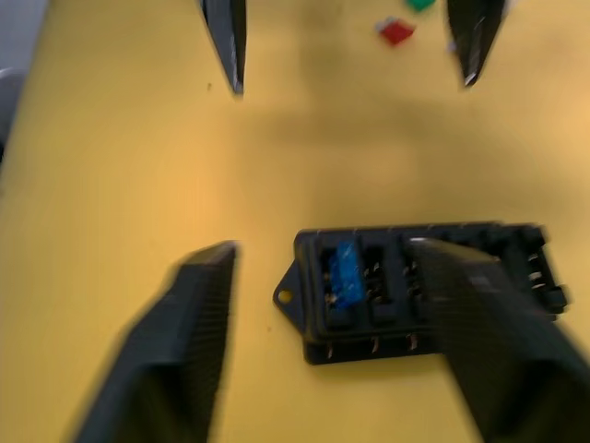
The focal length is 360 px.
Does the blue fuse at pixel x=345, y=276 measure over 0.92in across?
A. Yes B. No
B
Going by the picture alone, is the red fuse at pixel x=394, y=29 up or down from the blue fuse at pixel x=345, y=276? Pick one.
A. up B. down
A
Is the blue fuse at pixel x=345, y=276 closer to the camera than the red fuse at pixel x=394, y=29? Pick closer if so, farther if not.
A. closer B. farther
A
